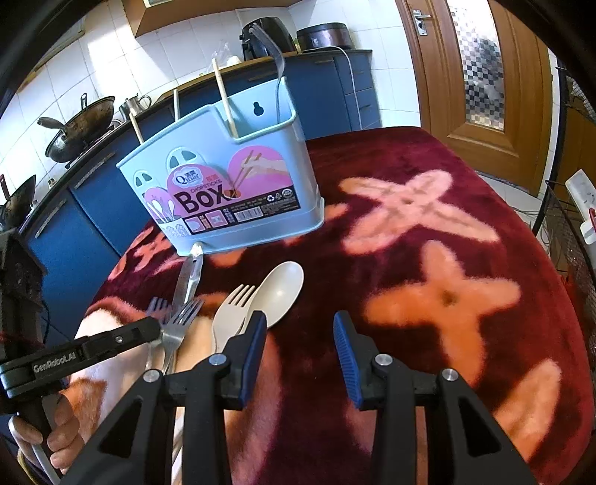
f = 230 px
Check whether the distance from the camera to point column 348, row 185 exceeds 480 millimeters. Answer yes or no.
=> no
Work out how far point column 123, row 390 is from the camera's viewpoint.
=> I'd say 13.1 centimeters.
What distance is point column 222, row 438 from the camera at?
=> Somewhere near 4.8 centimeters.
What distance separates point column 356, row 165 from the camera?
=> It's about 28.1 centimeters away.
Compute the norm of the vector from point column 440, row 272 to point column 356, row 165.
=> Around 20.1 centimeters, point to point.
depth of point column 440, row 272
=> That's 13.3 centimeters.
